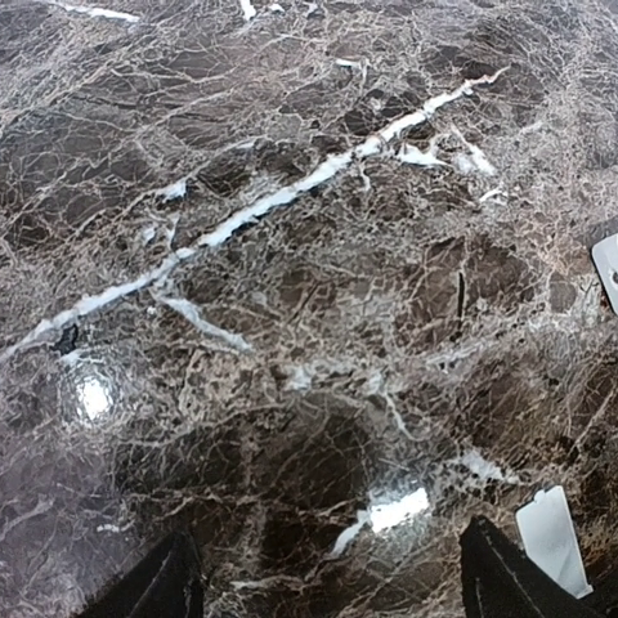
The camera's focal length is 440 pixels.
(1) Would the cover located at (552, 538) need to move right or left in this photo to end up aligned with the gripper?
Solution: Left
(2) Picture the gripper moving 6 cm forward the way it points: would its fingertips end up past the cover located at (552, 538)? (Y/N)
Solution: Y
